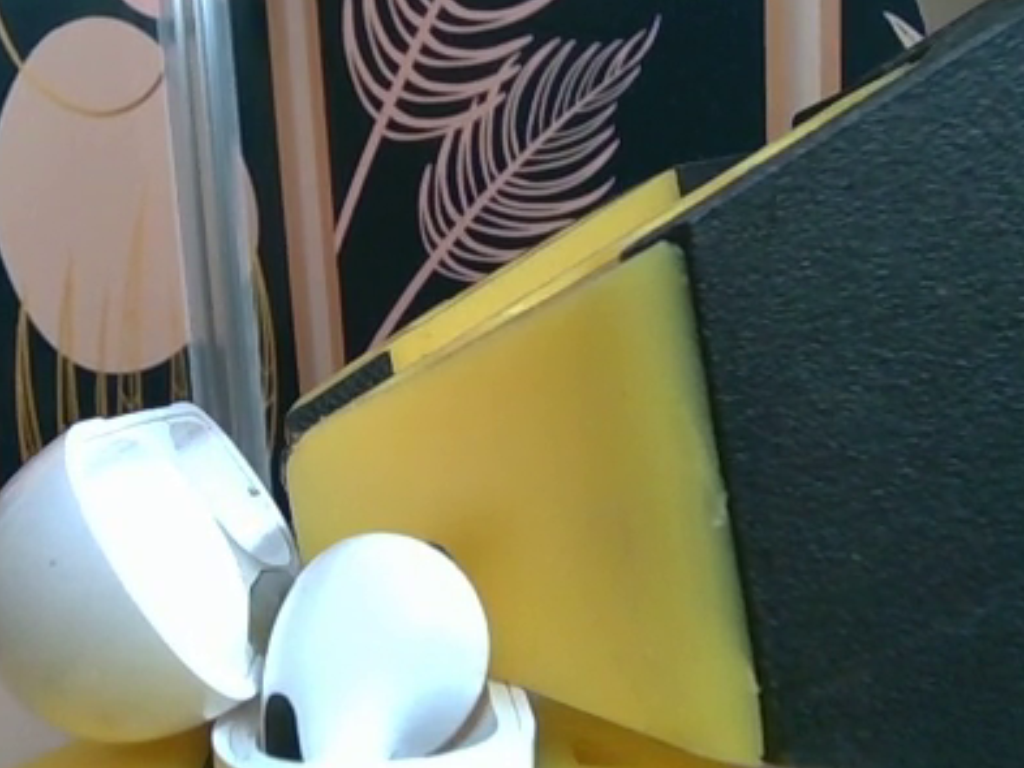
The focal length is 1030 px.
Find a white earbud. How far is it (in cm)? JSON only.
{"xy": [376, 672], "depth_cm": 6.9}
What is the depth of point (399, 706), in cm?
6.9
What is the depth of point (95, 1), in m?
0.715
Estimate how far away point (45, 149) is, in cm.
67.6
